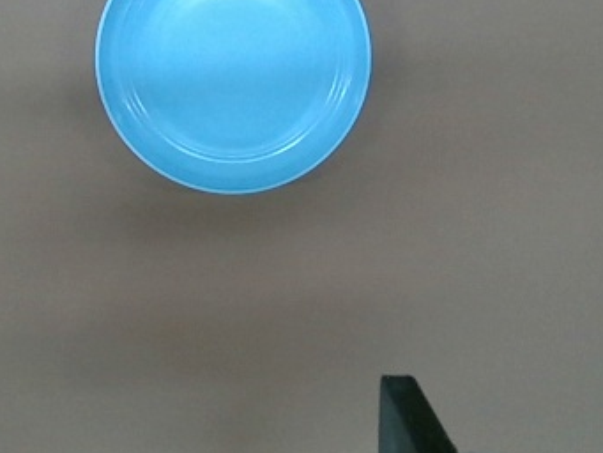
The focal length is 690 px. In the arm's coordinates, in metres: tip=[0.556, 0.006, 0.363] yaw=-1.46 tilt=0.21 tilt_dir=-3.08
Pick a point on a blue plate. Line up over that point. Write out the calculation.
Blue plate: at (236, 39)
Going straight down, the gripper lands at: (212, 74)
Offset right in the image ≈ 0.018 m
Offset up in the image ≈ 0.025 m
Image right, in the arm's axes = (cos(yaw), sin(yaw)) = (cos(-1.46), sin(-1.46)) = (0.111, -0.994)
Image up, in the arm's axes = (-sin(yaw), cos(yaw)) = (0.994, 0.111)
Move = offset right · image right + offset up · image up = 0.018 · (0.111, -0.994) + 0.025 · (0.994, 0.111) = (0.027, -0.015) m
New position = tip + move = (0.556, 0.006) + (0.027, -0.015) = (0.583, -0.009) m
Distance to move = √(0.027² + (-0.015)²) = 0.031 m
Lined up before the move (within 0.02 m)? 0.031 ≥ 0.02, so no
